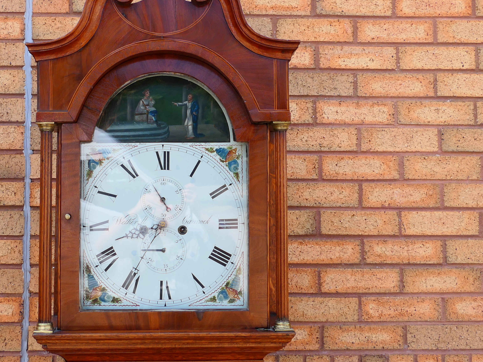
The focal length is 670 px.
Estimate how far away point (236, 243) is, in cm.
144.7
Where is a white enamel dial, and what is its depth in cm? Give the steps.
Location: (164, 226)
Edge pixels: (136, 144), (192, 309)
Size in the image = sqrt((192 - 136)^2 + (309 - 144)^2) = 174 px
Actual size ≈ 37.6 cm
Depth = focal length * actual size / size in the image = 670 * 37.6 / 174 = 144.8 cm
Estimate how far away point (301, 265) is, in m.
1.768
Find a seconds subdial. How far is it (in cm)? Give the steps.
Location: (163, 199)
Edge pixels: (141, 200), (184, 197)
Size in the image = sqrt((184 - 141)^2 + (200 - 197)^2) = 43 px
Actual size ≈ 9.5 cm
Depth = focal length * actual size / size in the image = 670 * 9.5 / 43 = 148.0 cm
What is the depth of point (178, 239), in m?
1.453
